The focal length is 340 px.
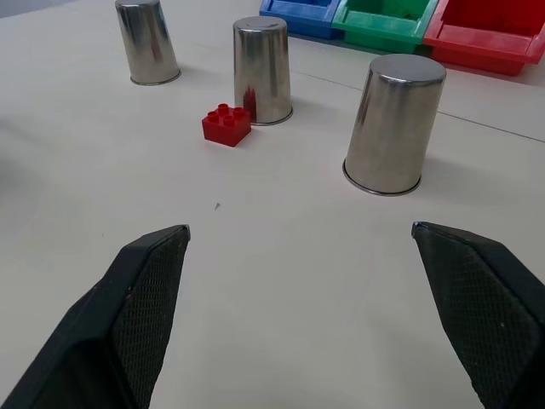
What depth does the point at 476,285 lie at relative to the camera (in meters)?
0.072

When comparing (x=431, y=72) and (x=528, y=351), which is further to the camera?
(x=431, y=72)

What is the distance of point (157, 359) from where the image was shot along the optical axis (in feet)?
0.243

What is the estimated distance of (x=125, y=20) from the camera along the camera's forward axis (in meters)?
0.336

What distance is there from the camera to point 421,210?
0.741 feet

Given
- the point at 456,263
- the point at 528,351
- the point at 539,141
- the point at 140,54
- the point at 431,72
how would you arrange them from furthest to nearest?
the point at 140,54, the point at 539,141, the point at 431,72, the point at 456,263, the point at 528,351

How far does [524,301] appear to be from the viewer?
2.37 inches

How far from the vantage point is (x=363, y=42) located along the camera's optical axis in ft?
1.450

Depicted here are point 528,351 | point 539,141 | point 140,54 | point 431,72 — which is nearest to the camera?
point 528,351

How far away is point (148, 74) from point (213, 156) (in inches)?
6.57

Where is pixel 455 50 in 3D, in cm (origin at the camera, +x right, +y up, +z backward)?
(22.0, 18.1, -38.9)

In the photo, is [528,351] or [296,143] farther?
[296,143]

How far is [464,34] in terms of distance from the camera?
0.373 meters

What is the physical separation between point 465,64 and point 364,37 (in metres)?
0.128

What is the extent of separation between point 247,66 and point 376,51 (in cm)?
23.6

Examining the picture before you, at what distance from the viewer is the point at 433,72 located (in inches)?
7.80

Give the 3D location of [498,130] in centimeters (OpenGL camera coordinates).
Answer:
(20.5, 6.5, -29.3)

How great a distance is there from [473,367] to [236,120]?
0.803 ft

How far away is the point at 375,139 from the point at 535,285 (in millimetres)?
168

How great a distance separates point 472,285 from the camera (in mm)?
74

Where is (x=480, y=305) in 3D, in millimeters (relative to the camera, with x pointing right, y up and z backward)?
(45, -22, -70)

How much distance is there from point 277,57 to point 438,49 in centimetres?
23.9

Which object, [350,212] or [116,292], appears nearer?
[116,292]
